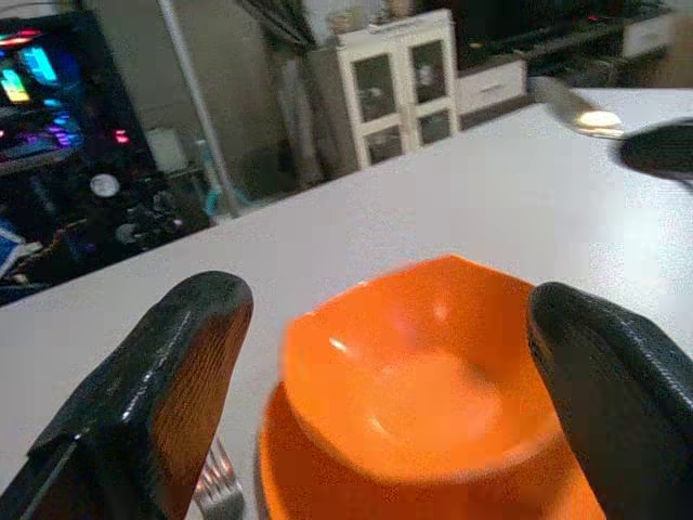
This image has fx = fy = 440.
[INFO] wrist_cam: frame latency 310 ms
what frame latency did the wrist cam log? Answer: The wrist cam logged a frame latency of 310 ms.
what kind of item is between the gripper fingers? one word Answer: Bowl
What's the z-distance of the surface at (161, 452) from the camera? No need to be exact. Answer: 62 mm
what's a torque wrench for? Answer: It tightens a bolt or nut to a set torque.
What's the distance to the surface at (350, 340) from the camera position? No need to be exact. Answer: 322 mm
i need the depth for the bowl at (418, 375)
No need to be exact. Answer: 316 mm
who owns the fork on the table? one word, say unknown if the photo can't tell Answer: Unknown
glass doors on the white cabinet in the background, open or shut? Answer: Shut
